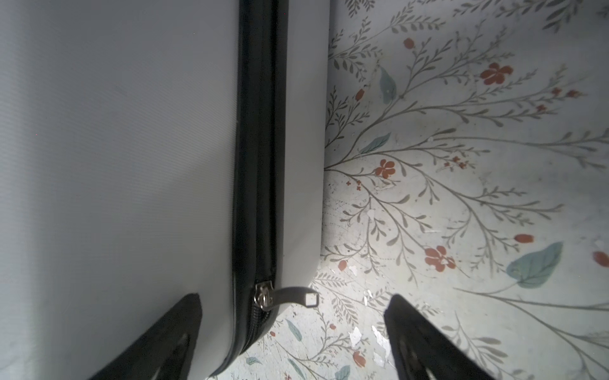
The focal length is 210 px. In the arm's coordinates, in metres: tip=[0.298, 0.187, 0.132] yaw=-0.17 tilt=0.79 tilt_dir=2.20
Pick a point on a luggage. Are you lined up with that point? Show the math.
Luggage: pixel (115, 165)
Spot straight below the gripper: (369, 250)
Offset right in the picture: about -0.032 m
Offset up in the picture: about 0.056 m
Picture right, in the arm's axes = (cos(yaw), sin(yaw)) = (cos(-0.17), sin(-0.17)) = (0.986, -0.169)
Picture up, in the arm's axes = (-sin(yaw), cos(yaw)) = (0.169, 0.986)
Move = offset right * picture right + offset up * picture up = -0.032 * (0.986, -0.169) + 0.056 * (0.169, 0.986) = (-0.022, 0.061) m
Target = tip + move = (0.298, 0.187) + (-0.022, 0.061) = (0.276, 0.248) m
Length of the move = sqrt((-0.022)^2 + 0.061^2) = 0.065 m
Lined up (within 0.02 m)? 0.065 >= 0.02, so no
